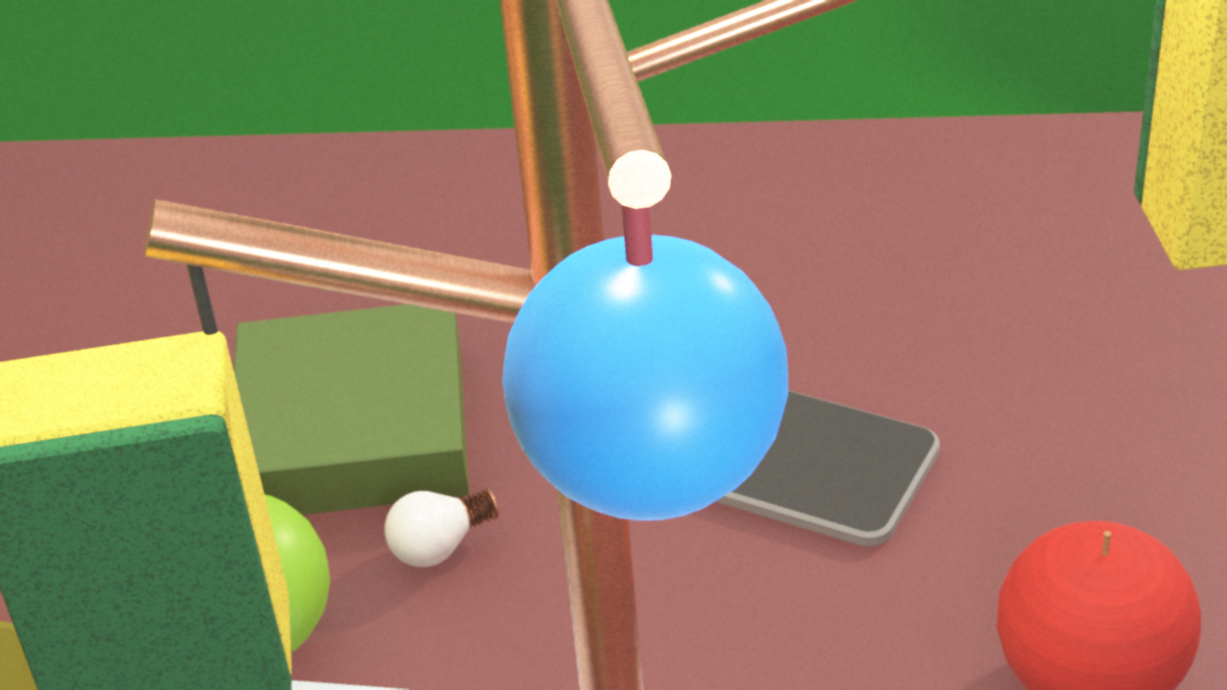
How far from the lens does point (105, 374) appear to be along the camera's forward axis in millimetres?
489

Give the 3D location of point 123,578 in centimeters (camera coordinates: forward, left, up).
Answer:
(49.5, 11.8, -5.6)

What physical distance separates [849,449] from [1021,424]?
8.1 cm

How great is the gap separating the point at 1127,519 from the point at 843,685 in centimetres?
15.2

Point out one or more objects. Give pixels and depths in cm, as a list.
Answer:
- box [355,406]: 91.6 cm
- ball [645,379]: 26.9 cm

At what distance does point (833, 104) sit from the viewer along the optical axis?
2.859m

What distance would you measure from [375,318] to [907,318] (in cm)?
25.2

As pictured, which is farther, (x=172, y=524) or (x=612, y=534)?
(x=612, y=534)

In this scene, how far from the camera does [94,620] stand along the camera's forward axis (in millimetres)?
502

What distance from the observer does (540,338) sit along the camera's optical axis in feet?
0.906

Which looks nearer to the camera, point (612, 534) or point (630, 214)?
point (630, 214)

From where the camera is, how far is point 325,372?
936 millimetres

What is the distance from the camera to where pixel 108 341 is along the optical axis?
3.321ft

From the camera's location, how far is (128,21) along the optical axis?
318.0 cm

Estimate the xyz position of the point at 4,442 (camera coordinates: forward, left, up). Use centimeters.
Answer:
(47.4, 14.0, -2.2)

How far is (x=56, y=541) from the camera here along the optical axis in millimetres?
485

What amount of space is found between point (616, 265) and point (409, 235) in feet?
2.615

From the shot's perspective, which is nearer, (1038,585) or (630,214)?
(630,214)
